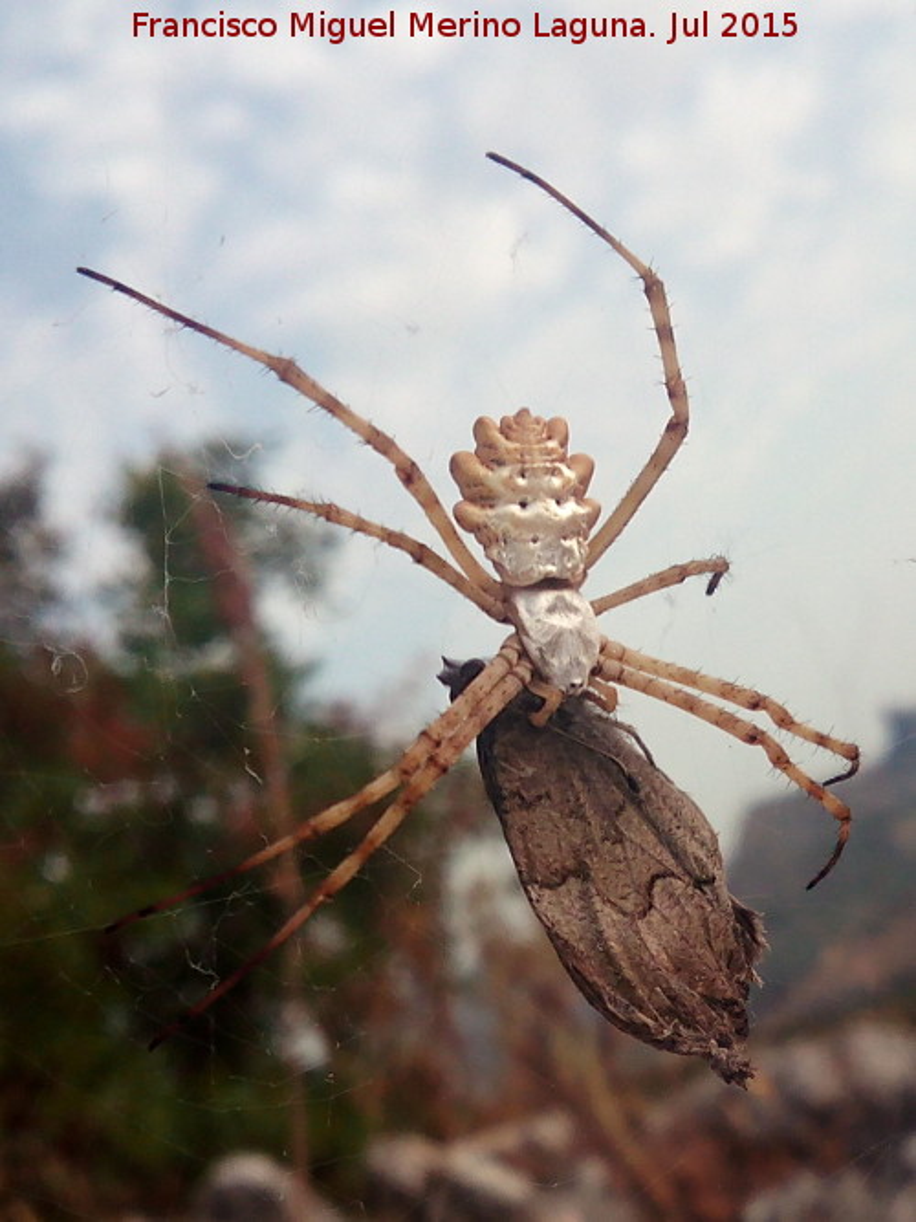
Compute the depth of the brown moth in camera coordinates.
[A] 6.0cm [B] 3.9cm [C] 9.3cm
C
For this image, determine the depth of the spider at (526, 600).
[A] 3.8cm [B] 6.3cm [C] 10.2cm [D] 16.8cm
C
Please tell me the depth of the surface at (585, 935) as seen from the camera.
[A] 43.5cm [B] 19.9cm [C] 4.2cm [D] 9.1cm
D
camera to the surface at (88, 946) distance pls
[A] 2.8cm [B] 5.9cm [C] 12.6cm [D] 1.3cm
C
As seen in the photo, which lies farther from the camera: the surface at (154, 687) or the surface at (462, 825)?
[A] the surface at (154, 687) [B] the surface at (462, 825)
B
